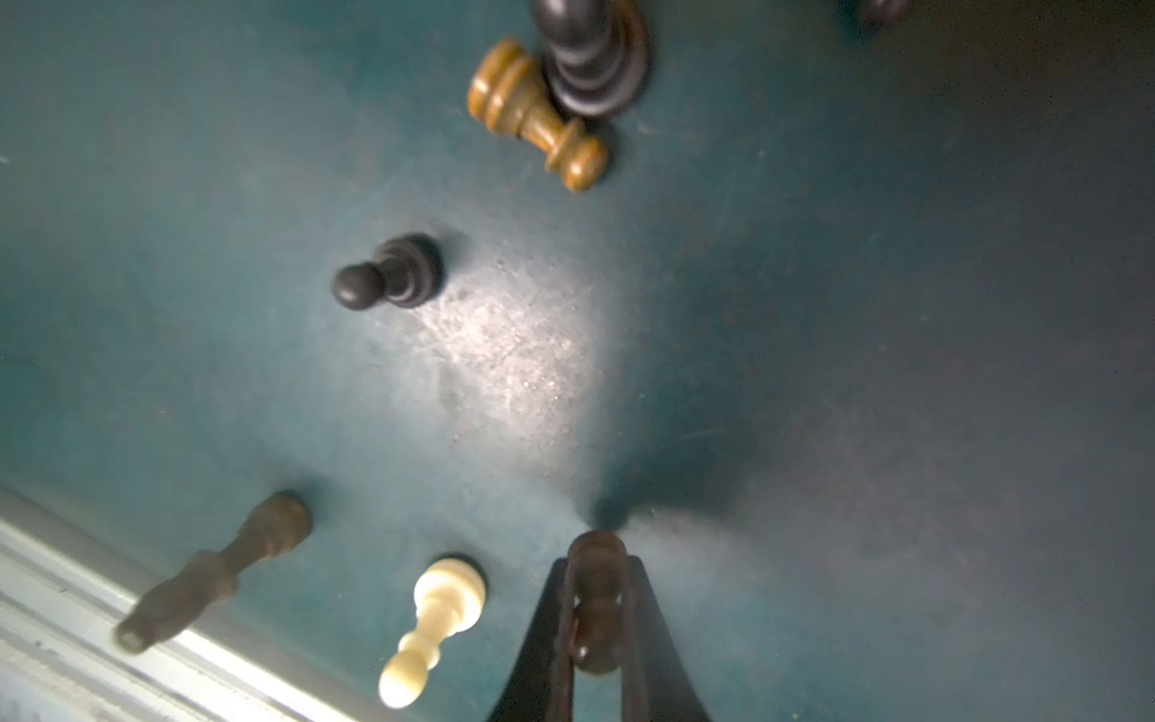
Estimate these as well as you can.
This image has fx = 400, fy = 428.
Prompt: please estimate depth for the black pawn at 399,279
Use inches. A rough figure will do. Number only.
Response: 4

Prompt: Let me know the length of the black pawn at 399,279. Use inches. A rough figure will do. Number only.
Response: 1

